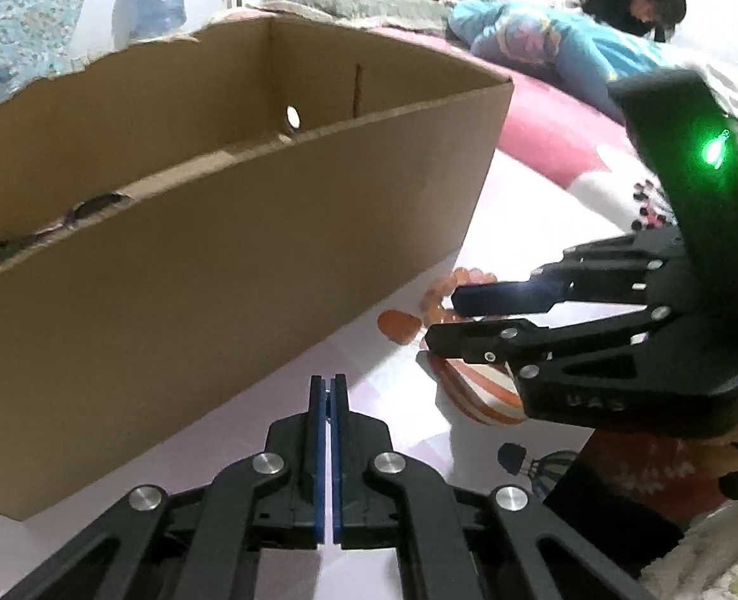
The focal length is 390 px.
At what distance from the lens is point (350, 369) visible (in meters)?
0.18

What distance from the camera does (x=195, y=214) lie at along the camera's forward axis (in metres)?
0.09

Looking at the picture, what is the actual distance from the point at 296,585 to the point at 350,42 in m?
0.30

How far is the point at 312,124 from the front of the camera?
0.959 feet

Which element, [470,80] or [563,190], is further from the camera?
[563,190]

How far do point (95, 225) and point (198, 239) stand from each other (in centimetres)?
2.9

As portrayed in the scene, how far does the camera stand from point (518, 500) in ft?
0.22

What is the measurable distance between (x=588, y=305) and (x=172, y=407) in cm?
23.7

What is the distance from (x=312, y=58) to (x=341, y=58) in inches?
1.31

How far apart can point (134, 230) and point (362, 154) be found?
73 mm

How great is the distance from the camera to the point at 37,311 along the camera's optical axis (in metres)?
0.07

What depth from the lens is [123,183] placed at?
25.0cm

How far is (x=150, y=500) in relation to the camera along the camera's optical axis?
6.0cm

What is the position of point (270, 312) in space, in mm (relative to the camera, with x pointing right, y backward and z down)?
(-36, -139, 5)

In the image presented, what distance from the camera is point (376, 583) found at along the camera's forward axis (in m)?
0.12

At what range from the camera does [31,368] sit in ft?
0.23

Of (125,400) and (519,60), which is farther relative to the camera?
(519,60)

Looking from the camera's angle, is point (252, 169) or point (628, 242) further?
point (628, 242)

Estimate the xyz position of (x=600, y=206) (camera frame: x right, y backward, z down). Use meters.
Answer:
(0.202, -0.288, -0.079)

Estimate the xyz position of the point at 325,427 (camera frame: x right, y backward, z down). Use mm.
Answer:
(-11, -95, 32)

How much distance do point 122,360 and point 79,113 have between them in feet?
0.71

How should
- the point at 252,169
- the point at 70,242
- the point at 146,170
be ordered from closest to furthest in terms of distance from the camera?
the point at 70,242 → the point at 252,169 → the point at 146,170

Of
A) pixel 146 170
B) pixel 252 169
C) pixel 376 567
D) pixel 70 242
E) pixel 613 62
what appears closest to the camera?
pixel 70 242
